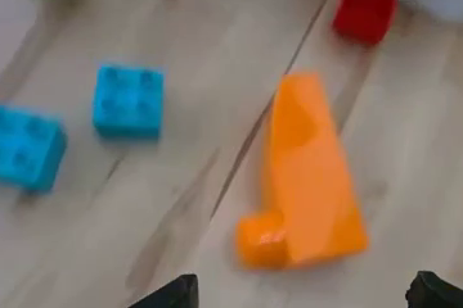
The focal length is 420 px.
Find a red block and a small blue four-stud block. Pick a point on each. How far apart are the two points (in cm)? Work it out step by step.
Red block: at (365, 13), depth ≈ 24.3 cm
Small blue four-stud block: at (19, 141), depth ≈ 18.7 cm
Offset in the image plane ≈ 19.0 cm
Depth offset = 24.3 - 18.7 = 5.6 cm
Distance = √(offset in the image plane² + depth offset²) = √(19.0² + 5.6²) = 19.8 cm
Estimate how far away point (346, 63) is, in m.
0.257
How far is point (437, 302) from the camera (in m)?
0.086
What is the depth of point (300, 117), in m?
0.206
